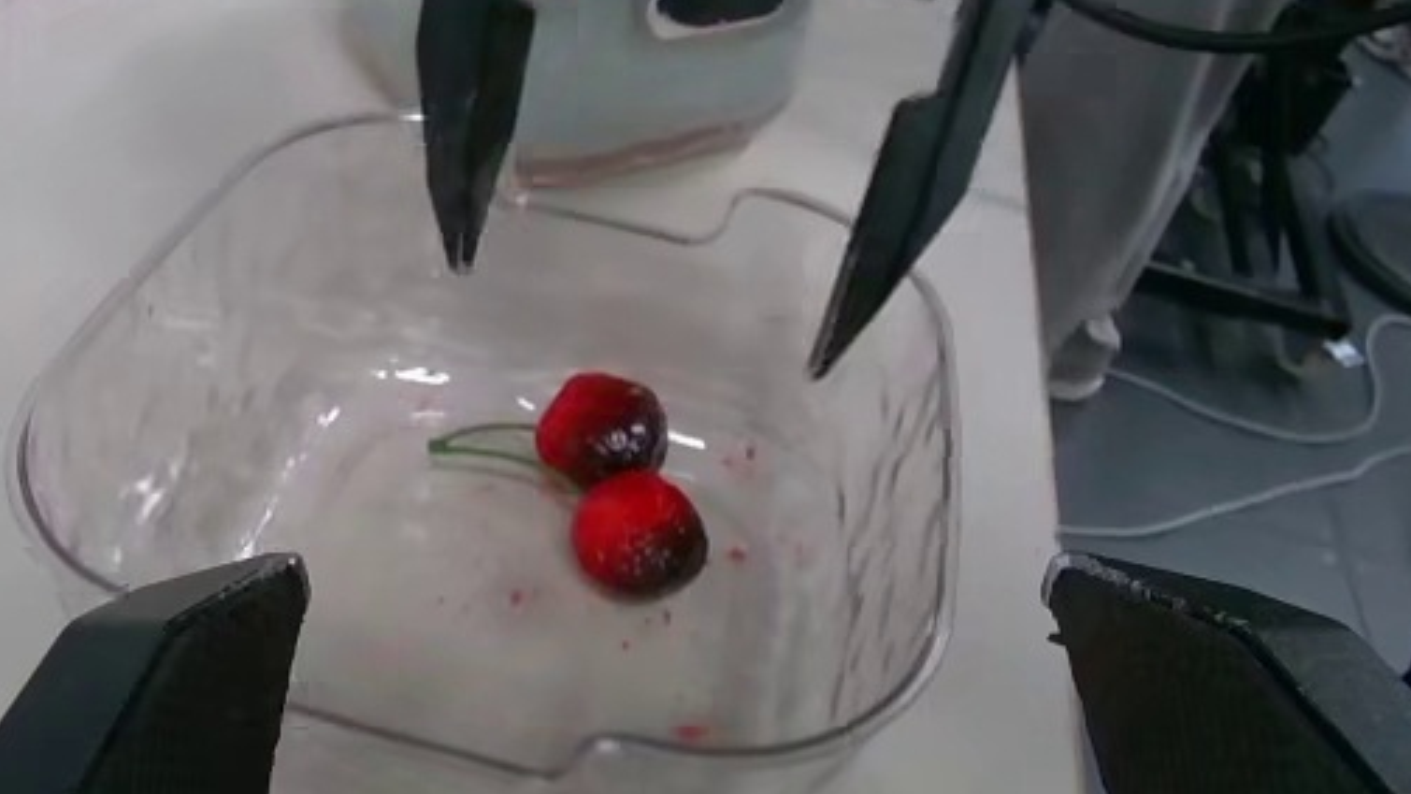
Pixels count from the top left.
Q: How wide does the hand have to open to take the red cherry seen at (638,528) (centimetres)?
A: 3.0 cm
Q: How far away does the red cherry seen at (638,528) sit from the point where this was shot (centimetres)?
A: 25.3 cm
